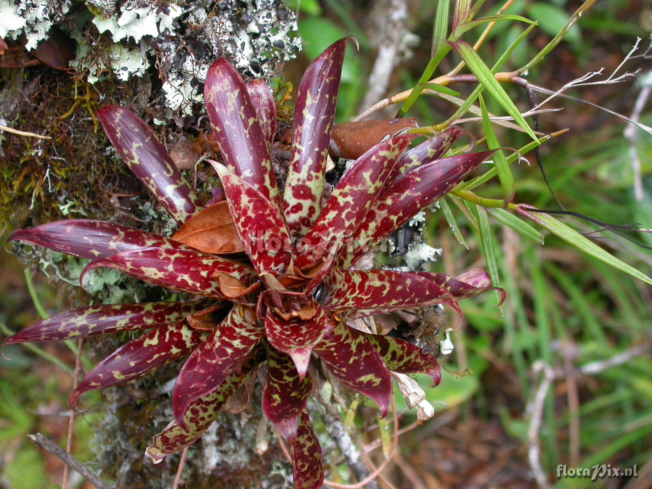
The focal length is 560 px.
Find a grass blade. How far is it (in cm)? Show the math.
Pixel: (497, 156)
Edge pixels: (479, 94), (510, 201)
Apparent size = sqrt((510 - 479)^2 + (201 - 94)^2) = 111 px
Actual size: about 6.3 cm
Depth = focal length * actual size / apparent size = 560 * 6.3 / 111 = 31.8 cm
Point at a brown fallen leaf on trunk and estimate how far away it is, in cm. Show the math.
Pixel: (365, 135)
Edge pixels: (329, 149), (416, 120)
Apparent size = sqrt((416 - 329)^2 + (149 - 120)^2) = 92 px
Actual size: about 5.7 cm
Depth = focal length * actual size / apparent size = 560 * 5.7 / 92 = 34.7 cm
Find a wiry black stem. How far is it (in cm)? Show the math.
Pixel: (536, 128)
Edge pixels: (519, 76), (563, 209)
Apparent size = sqrt((563 - 519)^2 + (209 - 76)^2) = 140 px
Actual size: about 9.0 cm
Depth = focal length * actual size / apparent size = 560 * 9.0 / 140 = 36.0 cm
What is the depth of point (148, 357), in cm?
31.3
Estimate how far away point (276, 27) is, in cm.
38.4
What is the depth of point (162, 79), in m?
0.353
